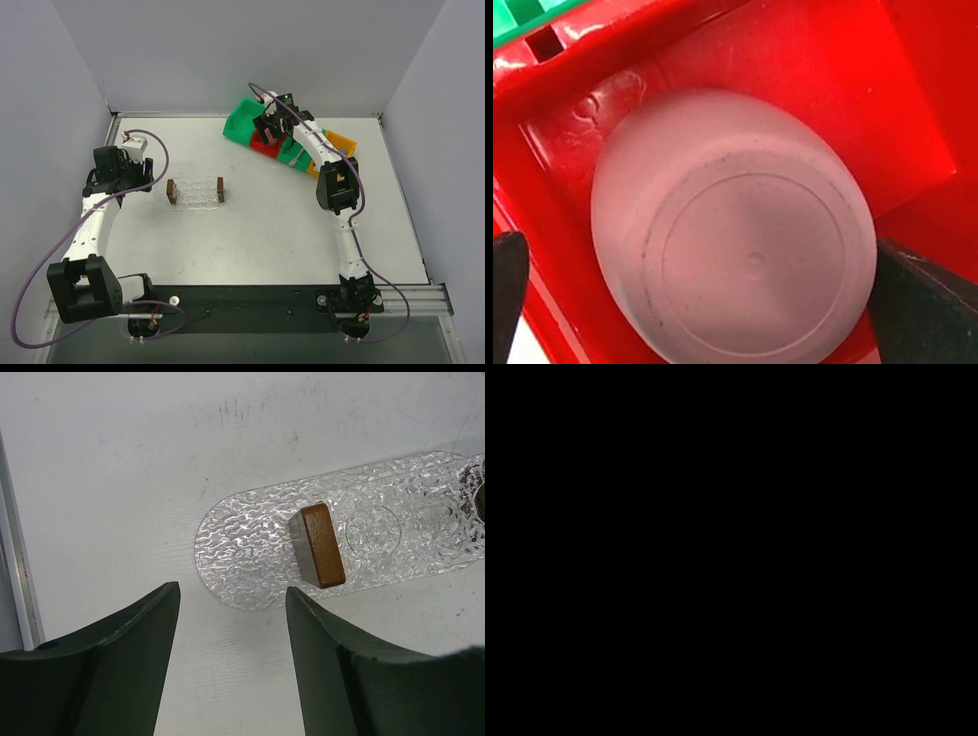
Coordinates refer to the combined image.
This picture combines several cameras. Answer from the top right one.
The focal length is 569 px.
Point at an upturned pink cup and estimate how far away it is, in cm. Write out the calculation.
Location: (737, 252)
Endpoints: (620, 308), (842, 160)
Size in pixels = √((842 - 620)² + (308 - 160)²) = 267 px
Real size ≈ 5.4 cm
Distance = focal length × real size / size in pixels = 569 × 5.4 / 267 = 11.5 cm
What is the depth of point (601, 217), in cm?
12.7
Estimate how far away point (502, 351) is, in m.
0.131
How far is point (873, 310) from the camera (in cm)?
14.2
